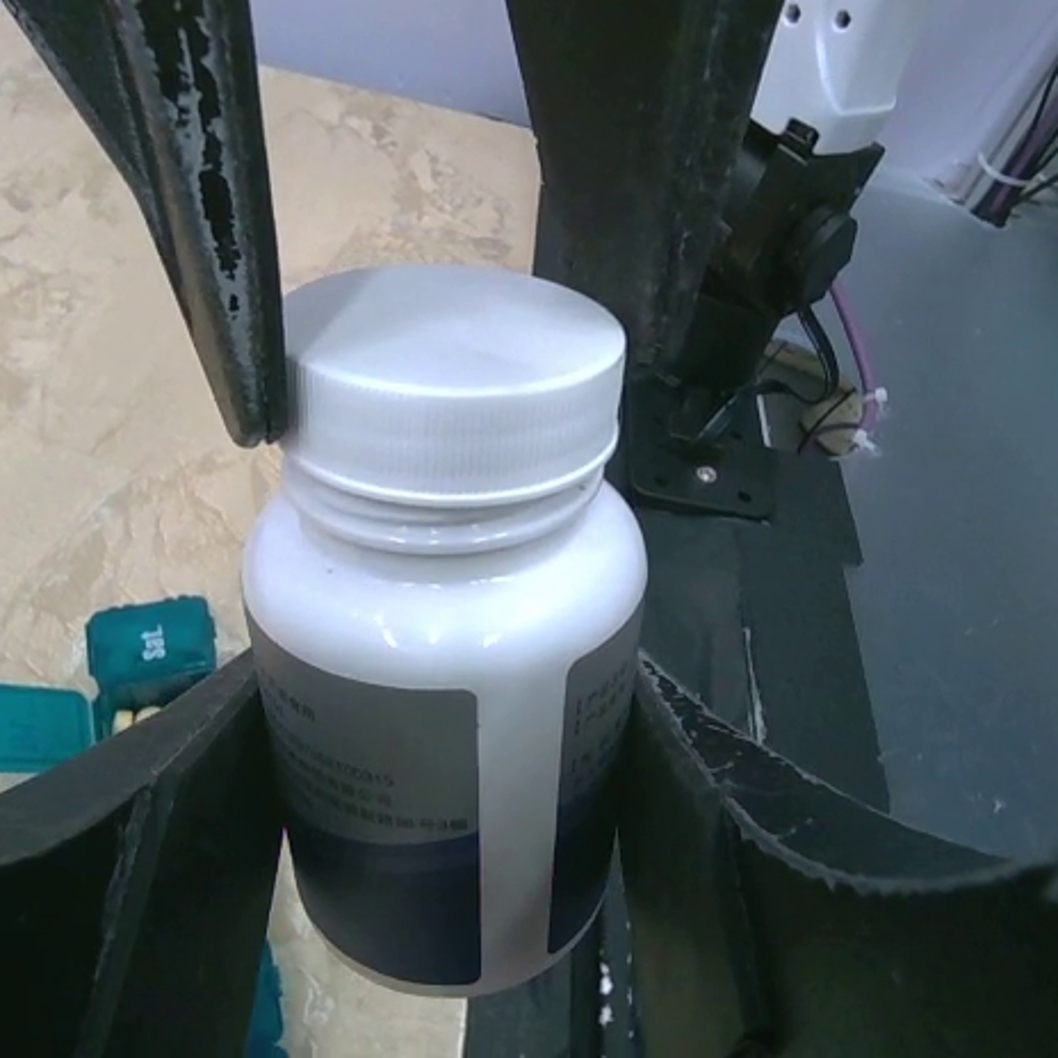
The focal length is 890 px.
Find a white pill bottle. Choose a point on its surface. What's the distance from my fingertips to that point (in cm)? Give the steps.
Where the fingertips would meet: pixel (453, 664), depth ~ 14.8 cm
White pill bottle: pixel (445, 650), depth ~ 9.2 cm
Forward = object depth - fingertip depth = 9.2 - 14.8 = -5.6 cm
Right of the fingertips ~ 0.2 cm
Down from the fingertips ~ -1.1 cm
Distance = sqrt(forward**2 + right**2 + down**2) = sqrt((-5.6)**2 + 0.2**2 + (-1.1)**2) = 5.7 cm
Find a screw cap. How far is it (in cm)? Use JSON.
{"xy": [454, 384], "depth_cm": 8.5}
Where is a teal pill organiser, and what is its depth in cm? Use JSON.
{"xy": [149, 650], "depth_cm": 29.1}
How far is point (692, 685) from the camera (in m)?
0.349
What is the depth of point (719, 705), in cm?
34.5
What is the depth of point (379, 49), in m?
0.634
